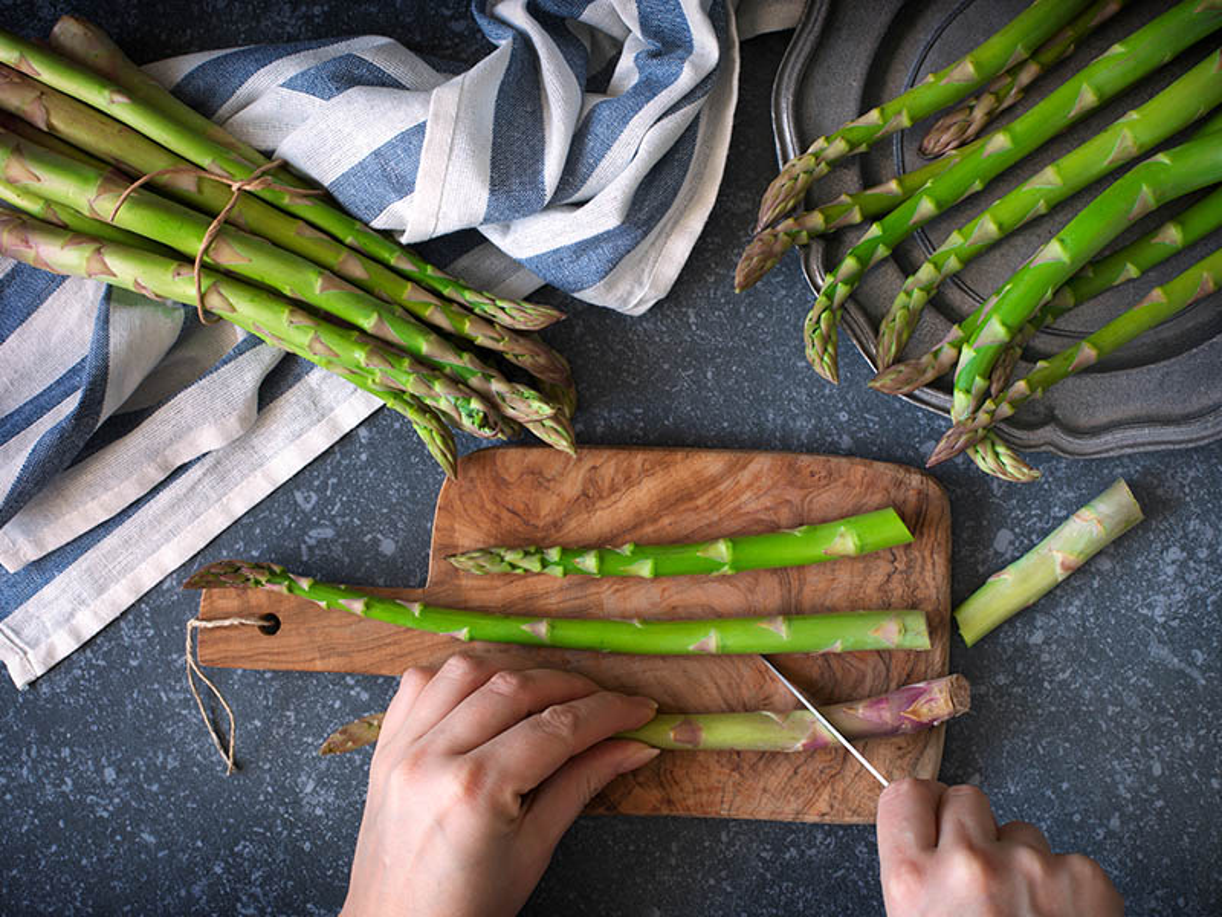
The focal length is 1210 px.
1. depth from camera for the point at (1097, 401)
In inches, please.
17.0 inches, roughly.
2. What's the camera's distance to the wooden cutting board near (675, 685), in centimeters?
About 44.1 centimeters.
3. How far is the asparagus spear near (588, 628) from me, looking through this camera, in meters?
About 0.433 meters.
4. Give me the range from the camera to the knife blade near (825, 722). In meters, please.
Approximately 0.425 meters.
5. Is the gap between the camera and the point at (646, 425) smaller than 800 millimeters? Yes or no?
Yes
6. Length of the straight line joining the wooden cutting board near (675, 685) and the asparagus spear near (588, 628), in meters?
It comes to 0.039 meters.
